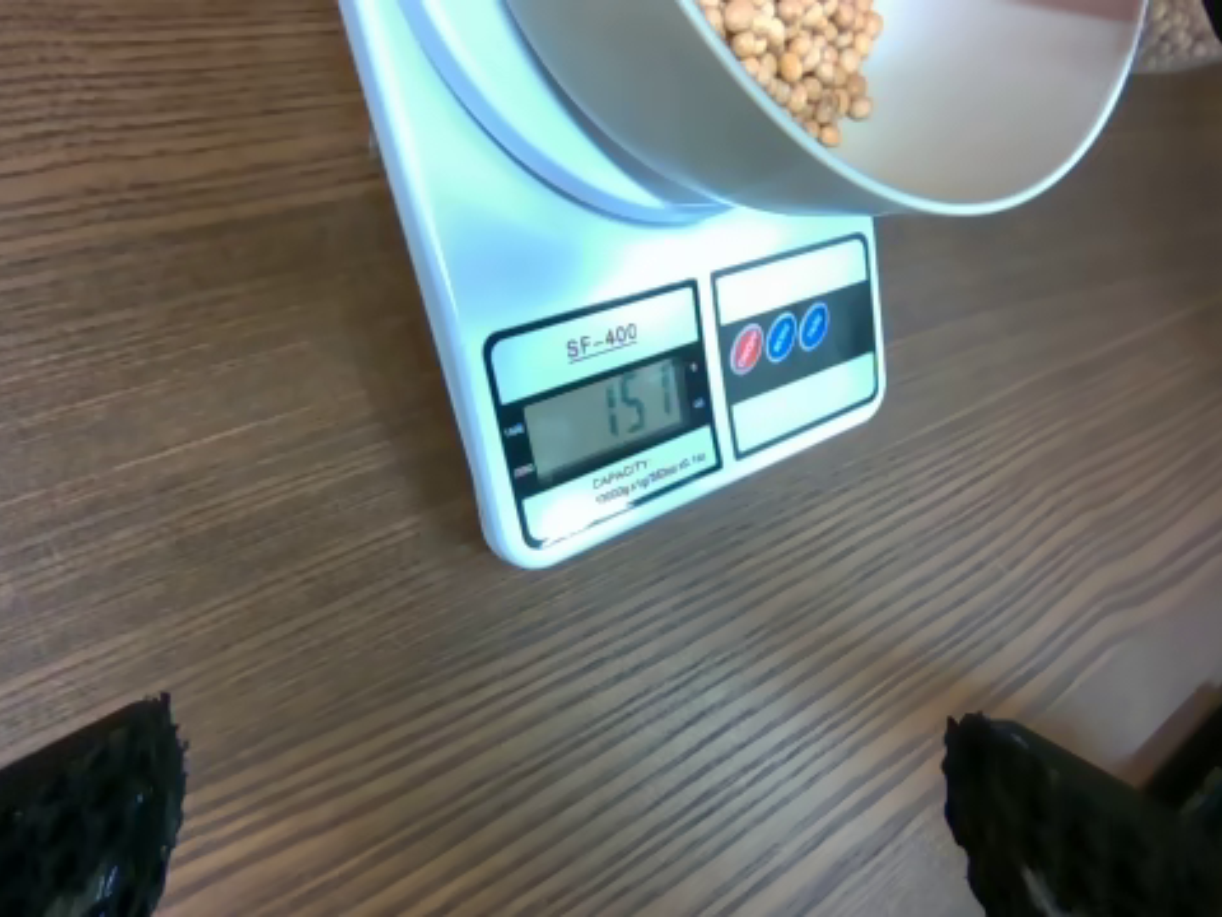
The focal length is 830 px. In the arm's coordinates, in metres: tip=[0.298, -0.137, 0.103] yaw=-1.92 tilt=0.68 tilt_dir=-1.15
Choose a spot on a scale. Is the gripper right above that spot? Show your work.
Scale: at (660, 327)
Where the gripper would land: (333, 598)
Gap right in the image: about 0.079 m
Gap up in the image: about 0.069 m
Image right, in the arm's axes = (cos(yaw), sin(yaw)) = (cos(-1.92), sin(-1.92)) = (-0.342, -0.940)
Image up, in the arm's axes = (-sin(yaw), cos(yaw)) = (0.940, -0.342)
Move = gap right * image right + gap up * image up = 0.079 * (-0.342, -0.940) + 0.069 * (0.940, -0.342) = (0.038, -0.098) m
New position = tip + move = (0.298, -0.137) + (0.038, -0.098) = (0.336, -0.235) m
Distance to move = sqrt(0.038^2 + (-0.098)^2) = 0.105 m
Lined up (within 0.02 m)? 0.105 >= 0.02, so no
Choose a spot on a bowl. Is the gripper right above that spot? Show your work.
Bowl: at (994, 72)
Where the gripper would land: (333, 598)
Gap right in the image: about 0.141 m
Gap up in the image: about 0.131 m
Image right, in the arm's axes = (cos(yaw), sin(yaw)) = (cos(-1.92), sin(-1.92)) = (-0.342, -0.940)
Image up, in the arm's axes = (-sin(yaw), cos(yaw)) = (0.940, -0.342)
Move = gap right * image right + gap up * image up = 0.141 * (-0.342, -0.940) + 0.131 * (0.940, -0.342) = (0.075, -0.177) m
New position = tip + move = (0.298, -0.137) + (0.075, -0.177) = (0.373, -0.314) m
Distance to move = sqrt(0.075^2 + (-0.177)^2) = 0.192 m
Lined up (within 0.02 m)? 0.192 >= 0.02, so no
